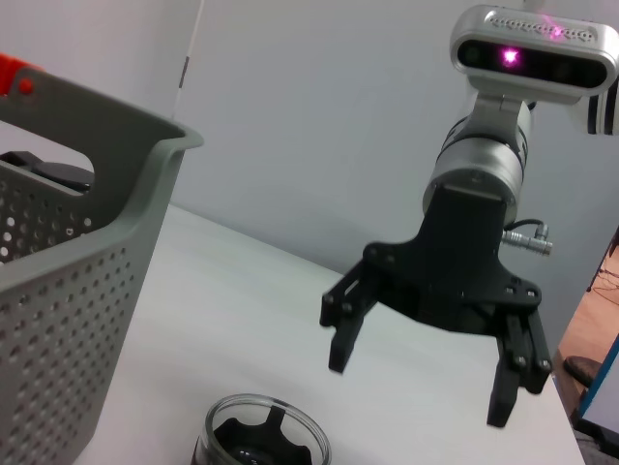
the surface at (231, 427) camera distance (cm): 36.1
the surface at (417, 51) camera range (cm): 74.9
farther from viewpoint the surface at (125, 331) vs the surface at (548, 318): surface at (548, 318)
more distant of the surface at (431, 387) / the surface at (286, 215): surface at (286, 215)
